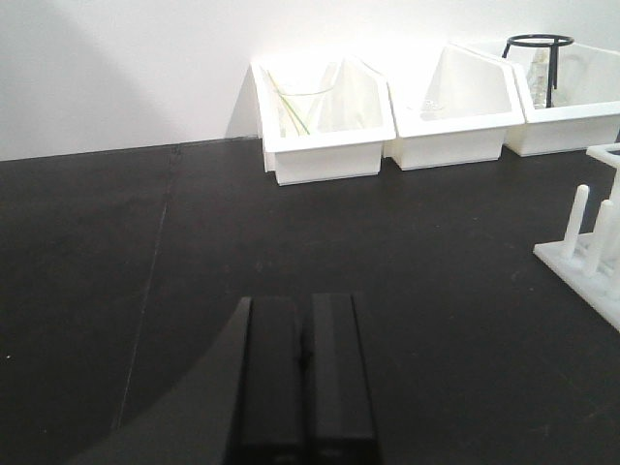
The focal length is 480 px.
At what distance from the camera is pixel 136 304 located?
0.41 metres

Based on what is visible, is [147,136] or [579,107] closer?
[579,107]

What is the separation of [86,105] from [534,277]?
0.65 meters

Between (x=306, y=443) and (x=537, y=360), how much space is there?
31.0 cm

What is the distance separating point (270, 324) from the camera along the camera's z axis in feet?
0.34

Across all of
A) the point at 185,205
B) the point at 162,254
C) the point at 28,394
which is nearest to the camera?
the point at 28,394

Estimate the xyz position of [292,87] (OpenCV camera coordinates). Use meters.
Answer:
(-0.011, -0.194, 0.746)

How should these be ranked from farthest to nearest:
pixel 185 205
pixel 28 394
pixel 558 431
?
pixel 185 205, pixel 28 394, pixel 558 431

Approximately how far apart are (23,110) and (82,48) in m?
0.13

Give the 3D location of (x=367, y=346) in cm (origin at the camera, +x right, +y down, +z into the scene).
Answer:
(1.3, 2.6, 9.3)

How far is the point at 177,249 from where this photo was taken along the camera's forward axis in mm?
485

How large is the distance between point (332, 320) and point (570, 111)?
1.996 feet

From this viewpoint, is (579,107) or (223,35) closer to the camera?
(579,107)

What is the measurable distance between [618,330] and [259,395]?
0.36 m

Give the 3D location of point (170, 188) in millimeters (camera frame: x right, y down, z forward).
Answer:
(-167, -30, 620)

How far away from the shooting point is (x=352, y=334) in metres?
0.10

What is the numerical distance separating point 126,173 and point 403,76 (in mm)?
450

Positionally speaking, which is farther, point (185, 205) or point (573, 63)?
point (573, 63)

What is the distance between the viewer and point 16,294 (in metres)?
0.43

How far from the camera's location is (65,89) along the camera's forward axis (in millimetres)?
717

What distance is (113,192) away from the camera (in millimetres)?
621

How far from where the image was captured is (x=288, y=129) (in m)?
0.70

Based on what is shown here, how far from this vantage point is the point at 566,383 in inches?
12.23
